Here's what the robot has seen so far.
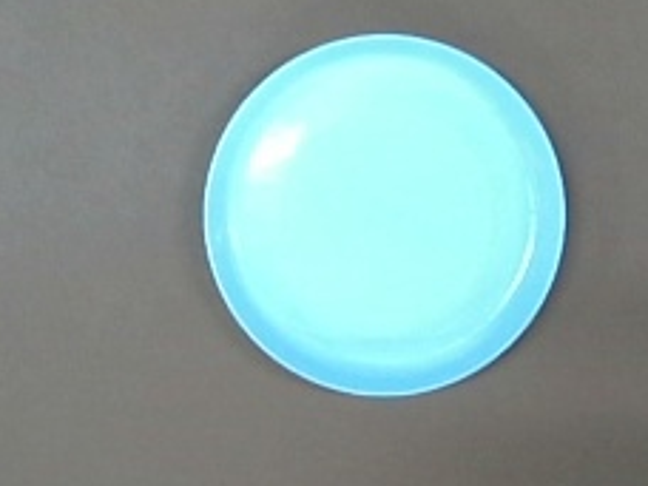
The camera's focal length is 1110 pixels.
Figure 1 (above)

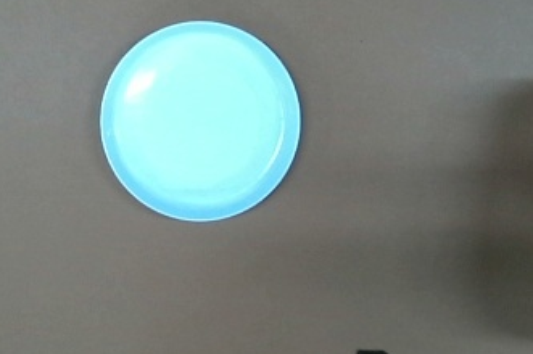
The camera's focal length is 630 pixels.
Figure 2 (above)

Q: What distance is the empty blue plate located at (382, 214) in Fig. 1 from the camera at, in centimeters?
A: 58.0
